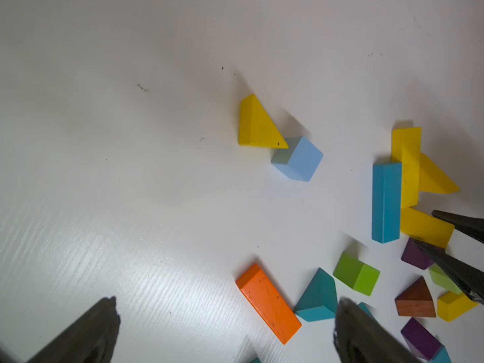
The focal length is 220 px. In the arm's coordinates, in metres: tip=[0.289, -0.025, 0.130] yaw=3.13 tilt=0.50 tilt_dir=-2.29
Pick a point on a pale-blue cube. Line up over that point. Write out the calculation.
Pale-blue cube: pixel (297, 160)
Where the gripper would land: (183, 229)
Gap right in the picture ~ 0.098 m
Gap up in the picture ~ 0.059 m
Picture right, in the arm's axes = (cos(yaw), sin(yaw)) = (cos(3.13), sin(3.13)) = (-1.000, 0.012)
Picture up, in the arm's axes = (-sin(yaw), cos(yaw)) = (-0.012, -1.000)
Move = gap right * picture right + gap up * picture up = 0.098 * (-1.000, 0.012) + 0.059 * (-0.012, -1.000) = (-0.099, -0.058) m
New position = tip + move = (0.289, -0.025) + (-0.099, -0.058) = (0.190, -0.083) m
Distance to move = sqrt((-0.099)**2 + (-0.058)**2) = 0.115 m
Lined up before the move (within 0.02 m)? 0.115 >= 0.02, so no
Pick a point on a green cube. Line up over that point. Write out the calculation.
Green cube: pixel (358, 275)
Where the gripper would land: (183, 229)
Gap right in the picture ~ 0.185 m
Gap up in the picture ~ -0.059 m
Picture right, in the arm's axes = (cos(yaw), sin(yaw)) = (cos(3.13), sin(3.13)) = (-1.000, 0.012)
Picture up, in the arm's axes = (-sin(yaw), cos(yaw)) = (-0.012, -1.000)
Move = gap right * picture right + gap up * picture up = 0.185 * (-1.000, 0.012) + (-0.059) * (-0.012, -1.000) = (-0.184, 0.061) m
New position = tip + move = (0.289, -0.025) + (-0.184, 0.061) = (0.105, 0.036) m
Distance to move = sqrt((-0.184)**2 + 0.061**2) = 0.194 m
Lined up before the move (within 0.02 m)? 0.194 >= 0.02, so no
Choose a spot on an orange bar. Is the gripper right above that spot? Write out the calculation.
Orange bar: pixel (257, 288)
Where the gripper would land: (183, 229)
Gap right in the picture ~ 0.070 m
Gap up in the picture ~ -0.060 m
Picture right, in the arm's axes = (cos(yaw), sin(yaw)) = (cos(3.13), sin(3.13)) = (-1.000, 0.012)
Picture up, in the arm's axes = (-sin(yaw), cos(yaw)) = (-0.012, -1.000)
Move = gap right * picture right + gap up * picture up = 0.070 * (-1.000, 0.012) + (-0.060) * (-0.012, -1.000) = (-0.069, 0.061) m
New position = tip + move = (0.289, -0.025) + (-0.069, 0.061) = (0.220, 0.036) m
Distance to move = sqrt((-0.069)**2 + 0.061**2) = 0.092 m
Lined up (within 0.02 m)? 0.092 >= 0.02, so no
